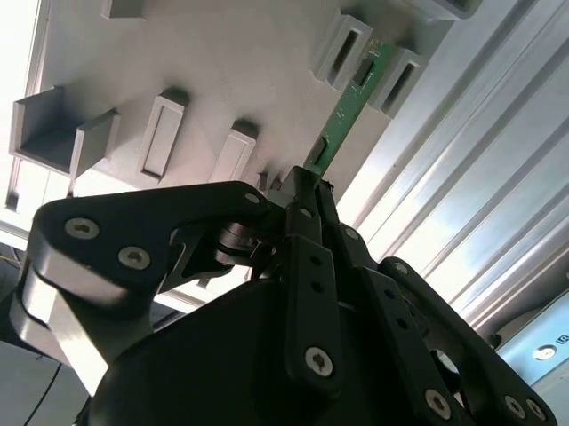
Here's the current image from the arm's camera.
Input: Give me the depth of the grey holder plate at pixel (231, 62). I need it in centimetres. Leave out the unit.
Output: 20.7
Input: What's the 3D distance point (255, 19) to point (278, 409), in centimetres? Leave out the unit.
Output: 19.7
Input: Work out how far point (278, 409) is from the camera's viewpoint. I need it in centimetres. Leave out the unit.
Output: 6.1
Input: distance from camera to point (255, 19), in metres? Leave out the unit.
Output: 0.196
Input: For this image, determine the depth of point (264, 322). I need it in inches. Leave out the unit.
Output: 3.1
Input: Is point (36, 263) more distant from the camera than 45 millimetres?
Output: Yes.
